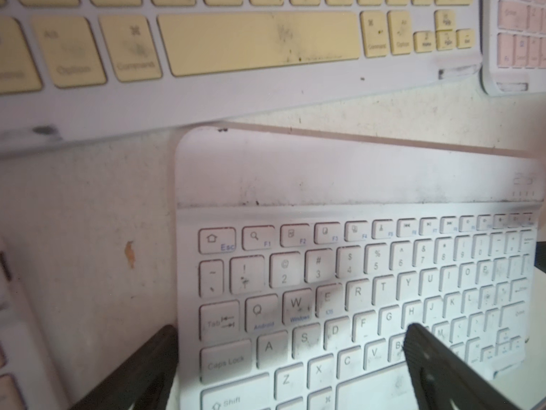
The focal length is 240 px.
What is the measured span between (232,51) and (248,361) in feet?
0.389

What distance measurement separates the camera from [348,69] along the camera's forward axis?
0.108 metres

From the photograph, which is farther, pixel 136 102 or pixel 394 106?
pixel 394 106

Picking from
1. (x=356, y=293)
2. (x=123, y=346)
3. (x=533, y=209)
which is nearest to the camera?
(x=123, y=346)

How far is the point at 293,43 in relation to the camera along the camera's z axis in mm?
98

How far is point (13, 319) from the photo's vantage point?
0.082 m

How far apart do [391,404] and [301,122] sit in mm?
155

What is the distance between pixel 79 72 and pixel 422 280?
17.4cm

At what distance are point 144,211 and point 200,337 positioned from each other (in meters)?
0.052

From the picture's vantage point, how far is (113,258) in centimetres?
9.0

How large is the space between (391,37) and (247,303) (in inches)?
5.30

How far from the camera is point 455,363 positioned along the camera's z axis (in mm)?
68

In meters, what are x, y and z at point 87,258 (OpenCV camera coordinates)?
(-0.063, 0.017, 0.087)

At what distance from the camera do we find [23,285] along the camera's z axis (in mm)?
83

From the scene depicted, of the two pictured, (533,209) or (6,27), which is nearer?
(6,27)

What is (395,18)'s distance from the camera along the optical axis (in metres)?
0.111

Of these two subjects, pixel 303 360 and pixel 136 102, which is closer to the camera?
pixel 136 102

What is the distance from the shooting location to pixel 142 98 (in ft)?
0.283

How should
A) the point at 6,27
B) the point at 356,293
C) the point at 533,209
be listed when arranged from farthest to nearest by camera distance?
the point at 533,209 > the point at 356,293 > the point at 6,27

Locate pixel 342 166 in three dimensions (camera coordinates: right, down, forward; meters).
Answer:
(0.033, -0.017, 0.111)

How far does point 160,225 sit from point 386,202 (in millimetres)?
104

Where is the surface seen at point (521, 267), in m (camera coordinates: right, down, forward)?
(0.181, 0.043, 0.161)

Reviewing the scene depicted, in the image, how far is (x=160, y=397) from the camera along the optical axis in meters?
0.086
